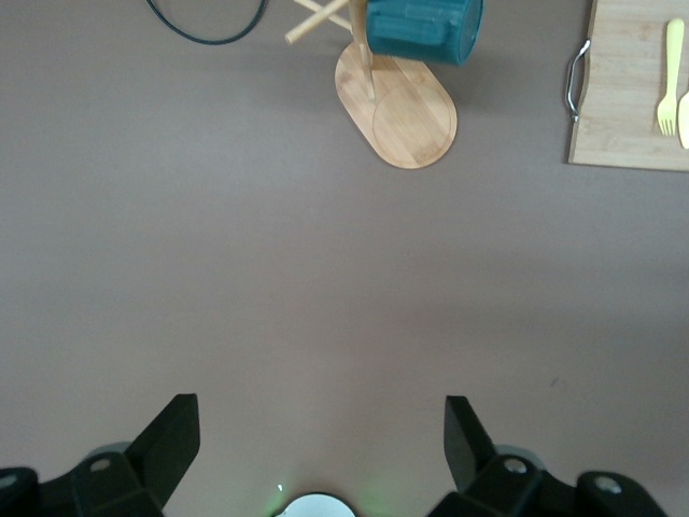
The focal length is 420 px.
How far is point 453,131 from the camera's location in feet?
2.09

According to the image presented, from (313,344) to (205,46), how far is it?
1.668ft

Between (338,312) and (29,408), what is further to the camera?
(29,408)

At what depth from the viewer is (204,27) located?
0.64 metres

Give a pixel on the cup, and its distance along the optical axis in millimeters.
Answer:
(425,28), 391 millimeters

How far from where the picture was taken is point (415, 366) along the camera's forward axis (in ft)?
2.33

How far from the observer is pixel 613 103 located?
2.008 feet

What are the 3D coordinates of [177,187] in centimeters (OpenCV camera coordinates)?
(-28.1, -12.4, 68.4)

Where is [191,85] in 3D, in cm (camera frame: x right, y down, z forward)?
(-24.9, -28.2, 65.8)

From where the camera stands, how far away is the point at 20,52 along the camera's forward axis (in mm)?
664

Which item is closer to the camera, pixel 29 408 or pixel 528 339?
pixel 528 339

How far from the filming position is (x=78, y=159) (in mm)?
686

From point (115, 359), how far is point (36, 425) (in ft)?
0.69

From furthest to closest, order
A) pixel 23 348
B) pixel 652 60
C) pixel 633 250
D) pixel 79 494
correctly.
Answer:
1. pixel 23 348
2. pixel 633 250
3. pixel 652 60
4. pixel 79 494

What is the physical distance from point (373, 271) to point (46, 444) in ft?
2.26

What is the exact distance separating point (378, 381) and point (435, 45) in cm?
52.2

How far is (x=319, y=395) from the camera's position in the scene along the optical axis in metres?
0.73

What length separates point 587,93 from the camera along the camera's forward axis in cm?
61.2
